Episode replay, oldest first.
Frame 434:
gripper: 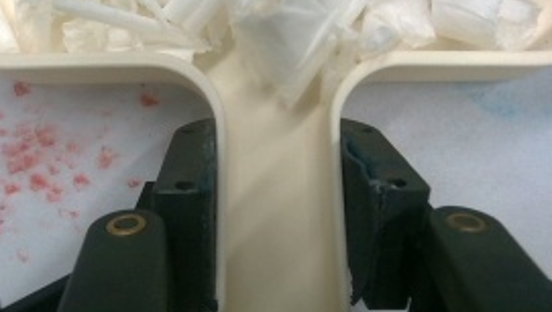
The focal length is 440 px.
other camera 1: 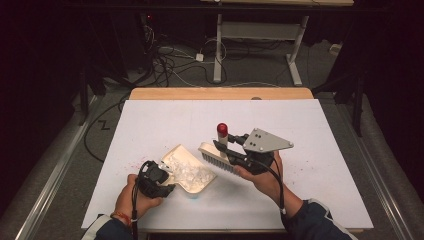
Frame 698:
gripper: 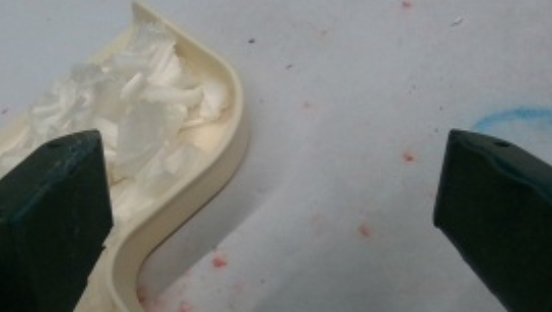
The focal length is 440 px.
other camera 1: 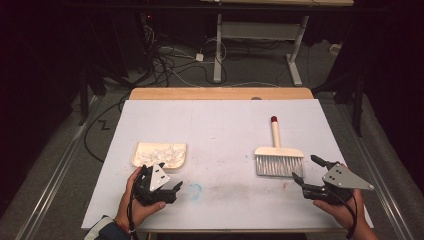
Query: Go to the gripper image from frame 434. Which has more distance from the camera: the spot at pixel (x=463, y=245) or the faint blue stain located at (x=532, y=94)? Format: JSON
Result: {"answer": "faint blue stain located at (x=532, y=94)"}
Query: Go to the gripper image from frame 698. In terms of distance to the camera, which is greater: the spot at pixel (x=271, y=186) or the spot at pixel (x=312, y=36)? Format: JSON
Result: {"answer": "spot at pixel (x=312, y=36)"}
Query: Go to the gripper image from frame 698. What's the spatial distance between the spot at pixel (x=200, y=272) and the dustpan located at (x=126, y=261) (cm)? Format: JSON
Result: {"answer_cm": 2.3}
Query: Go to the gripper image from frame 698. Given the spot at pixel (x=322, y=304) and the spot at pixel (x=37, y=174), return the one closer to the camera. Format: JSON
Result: {"answer": "spot at pixel (x=37, y=174)"}
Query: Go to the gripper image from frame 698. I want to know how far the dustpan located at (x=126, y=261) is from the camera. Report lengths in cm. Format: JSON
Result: {"answer_cm": 13.1}
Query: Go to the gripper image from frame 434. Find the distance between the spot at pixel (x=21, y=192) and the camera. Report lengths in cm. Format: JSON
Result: {"answer_cm": 10.7}
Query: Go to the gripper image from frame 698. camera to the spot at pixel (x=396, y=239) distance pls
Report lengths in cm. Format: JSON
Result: {"answer_cm": 13.1}
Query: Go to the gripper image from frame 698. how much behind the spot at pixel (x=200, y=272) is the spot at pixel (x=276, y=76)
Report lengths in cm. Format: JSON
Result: {"answer_cm": 4.0}
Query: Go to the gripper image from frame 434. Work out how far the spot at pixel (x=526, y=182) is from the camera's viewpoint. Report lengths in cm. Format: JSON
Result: {"answer_cm": 11.5}
